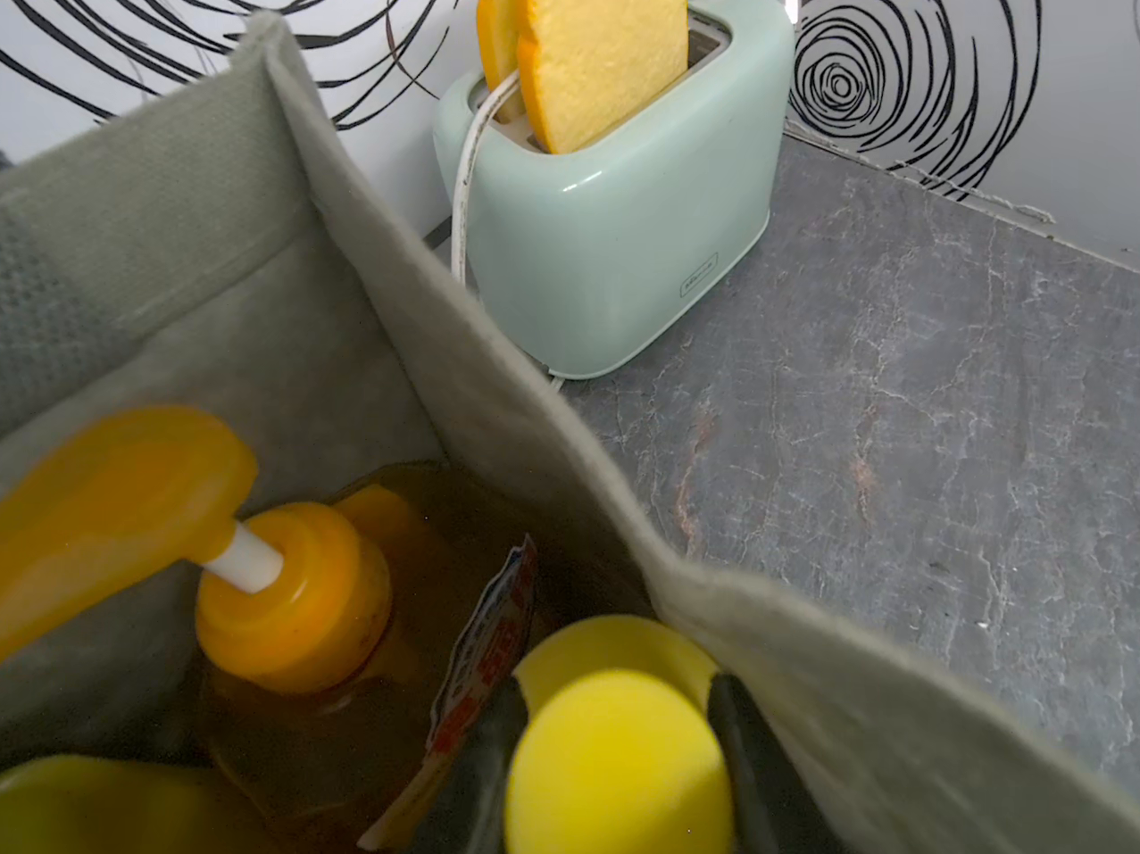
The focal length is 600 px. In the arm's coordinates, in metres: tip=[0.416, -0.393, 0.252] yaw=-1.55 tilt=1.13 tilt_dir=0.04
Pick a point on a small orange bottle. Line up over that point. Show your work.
Small orange bottle: at (619, 782)
Going straight down, the gripper lands at: (617, 696)
Offset right in the picture ≈ 0.002 m
Offset up in the picture ≈ -0.012 m
Picture right, in the arm's axes = (cos(yaw), sin(yaw)) = (cos(-1.55), sin(-1.55)) = (0.021, -1.000)
Picture up, in the arm's axes = (-sin(yaw), cos(yaw)) = (1.000, 0.021)
Move = offset right × picture right + offset up × picture up = 0.002 × (0.021, -1.000) + (-0.012) × (1.000, 0.021) = (-0.012, -0.002) m
Target = tip + move = (0.416, -0.393) + (-0.012, -0.002) = (0.404, -0.395) m
Length of the move = √((-0.012)² + (-0.002)²) = 0.012 m
Lined up already (within 0.02 m)? 0.012 < 0.02, so yes
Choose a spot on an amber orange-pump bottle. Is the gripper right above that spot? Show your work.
Amber orange-pump bottle: at (294, 603)
Going straight down, the gripper lands at: (617, 696)
Offset right in the picture ≈ -0.066 m
Offset up in the picture ≈ 0.019 m
Picture right, in the arm's axes = (cos(yaw), sin(yaw)) = (cos(-1.55), sin(-1.55)) = (0.021, -1.000)
Picture up, in the arm's axes = (-sin(yaw), cos(yaw)) = (1.000, 0.021)
Move = offset right × picture right + offset up × picture up = -0.066 × (0.021, -1.000) + 0.019 × (1.000, 0.021) = (0.018, 0.066) m
Target = tip + move = (0.416, -0.393) + (0.018, 0.066) = (0.434, -0.327) m
Length of the move = √(0.018² + 0.066²) = 0.068 m
Lined up (within 0.02 m)? 0.068 ≥ 0.02, so no
